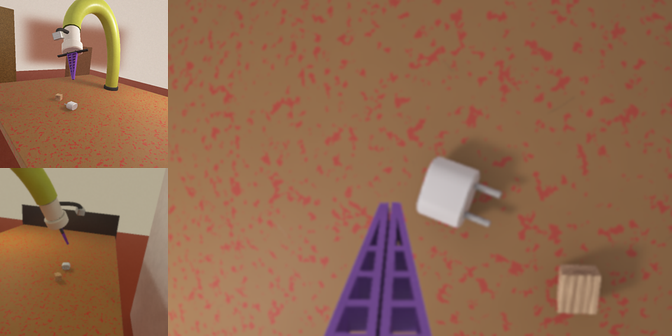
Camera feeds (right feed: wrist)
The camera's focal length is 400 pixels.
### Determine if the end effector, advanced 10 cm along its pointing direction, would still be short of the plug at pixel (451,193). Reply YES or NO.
NO.

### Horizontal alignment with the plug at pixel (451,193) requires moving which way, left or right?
right

